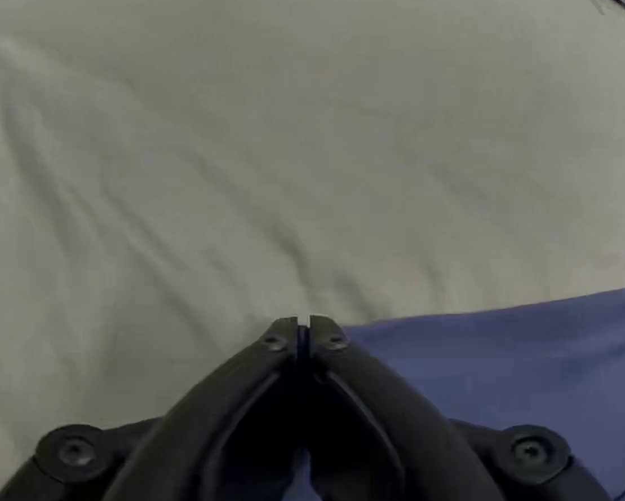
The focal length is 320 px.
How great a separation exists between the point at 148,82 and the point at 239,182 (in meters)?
0.11

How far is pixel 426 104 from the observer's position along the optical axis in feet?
0.63

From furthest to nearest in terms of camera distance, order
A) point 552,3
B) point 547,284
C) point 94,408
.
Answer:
point 552,3 > point 547,284 > point 94,408

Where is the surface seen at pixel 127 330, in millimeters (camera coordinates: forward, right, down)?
(128, -81, 40)

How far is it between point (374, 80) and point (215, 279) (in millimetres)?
165

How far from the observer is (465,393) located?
0.12 metres

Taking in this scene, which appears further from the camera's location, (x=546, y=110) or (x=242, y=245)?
(x=546, y=110)

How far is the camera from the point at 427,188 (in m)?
0.17

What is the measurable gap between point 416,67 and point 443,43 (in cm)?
6.1

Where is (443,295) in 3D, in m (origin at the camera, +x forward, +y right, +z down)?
(0.146, 0.062, 0.023)

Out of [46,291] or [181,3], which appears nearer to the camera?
[46,291]

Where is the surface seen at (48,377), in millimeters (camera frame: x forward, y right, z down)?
(113, -121, 69)

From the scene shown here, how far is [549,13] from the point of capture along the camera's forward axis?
0.31 m

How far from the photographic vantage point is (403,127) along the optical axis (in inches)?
7.14

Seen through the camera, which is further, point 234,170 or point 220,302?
point 234,170

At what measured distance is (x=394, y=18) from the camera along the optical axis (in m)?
0.24

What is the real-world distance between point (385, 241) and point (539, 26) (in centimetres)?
40.0

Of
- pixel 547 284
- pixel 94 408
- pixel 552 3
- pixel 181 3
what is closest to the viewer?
pixel 94 408

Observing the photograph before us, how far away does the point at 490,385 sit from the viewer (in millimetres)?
119

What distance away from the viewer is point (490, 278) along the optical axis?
151mm

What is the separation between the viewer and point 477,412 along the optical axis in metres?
0.11

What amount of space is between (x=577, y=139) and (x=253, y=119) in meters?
0.26

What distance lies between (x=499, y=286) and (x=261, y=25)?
254 millimetres
